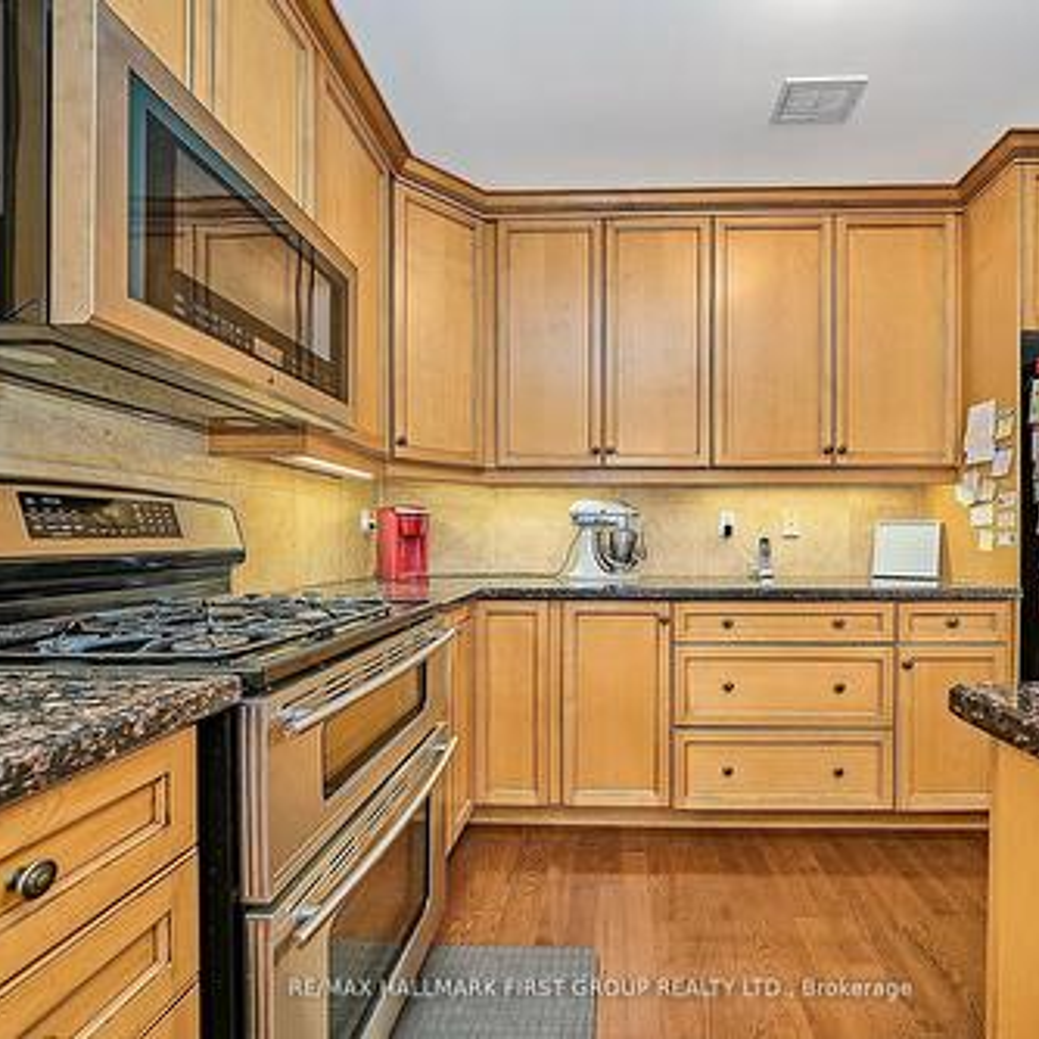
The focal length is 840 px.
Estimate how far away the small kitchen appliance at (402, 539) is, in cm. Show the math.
Edges: (402, 505), (402, 582)
Real size ≈ 29.4 cm
Apparent size = 582 − 505 = 77 px
Distance from the camera = focal length × real size ÷ apparent size = 840 × 29.4 ÷ 77 = 320.7 cm
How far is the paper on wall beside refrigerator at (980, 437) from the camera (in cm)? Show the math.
Edges: (981, 401), (978, 465)
Real size ≈ 22.9 cm
Apparent size = √((981 − 978)² + (465 − 401)²) = 64 px
Distance from the camera = focal length × real size ÷ apparent size = 840 × 22.9 ÷ 64 = 300.6 cm
